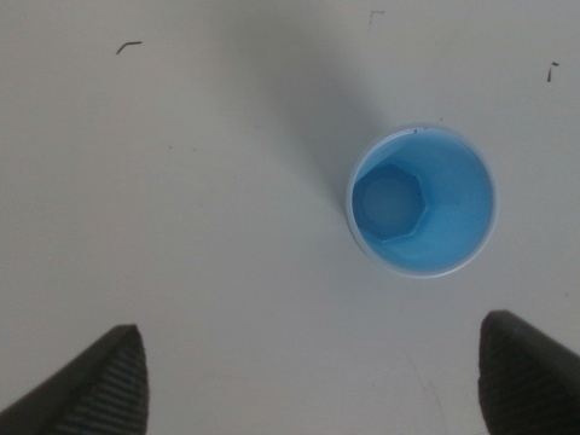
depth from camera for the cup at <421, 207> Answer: 317 mm
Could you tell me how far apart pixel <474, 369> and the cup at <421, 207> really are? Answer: 100 mm
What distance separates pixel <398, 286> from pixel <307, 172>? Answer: 86 mm
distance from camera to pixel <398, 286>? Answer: 318 mm
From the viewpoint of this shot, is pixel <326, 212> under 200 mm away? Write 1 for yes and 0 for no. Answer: 0
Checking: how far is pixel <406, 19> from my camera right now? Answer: 321 mm
